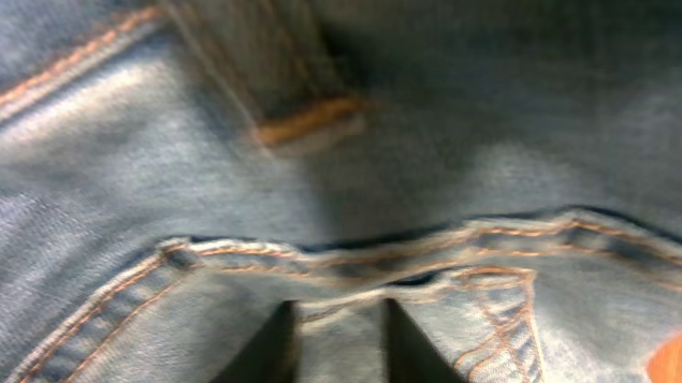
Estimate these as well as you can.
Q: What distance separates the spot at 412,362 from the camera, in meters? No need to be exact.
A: 0.06 meters
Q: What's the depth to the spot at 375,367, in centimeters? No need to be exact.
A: 11 centimeters
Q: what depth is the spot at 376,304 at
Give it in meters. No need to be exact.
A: 0.10 meters
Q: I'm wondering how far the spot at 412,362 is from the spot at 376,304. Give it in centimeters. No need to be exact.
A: 4 centimeters
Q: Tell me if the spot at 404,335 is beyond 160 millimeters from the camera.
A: No
